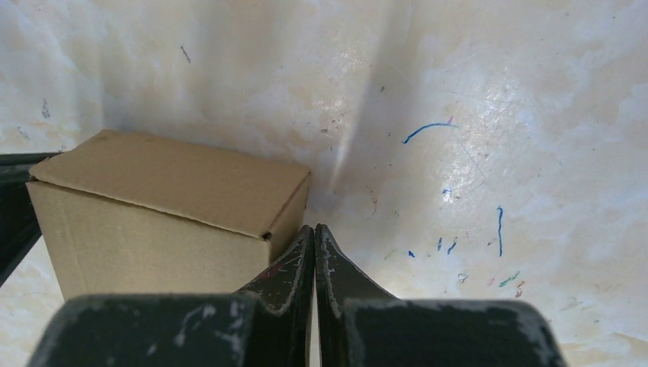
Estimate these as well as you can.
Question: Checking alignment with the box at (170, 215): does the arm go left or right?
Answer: Left.

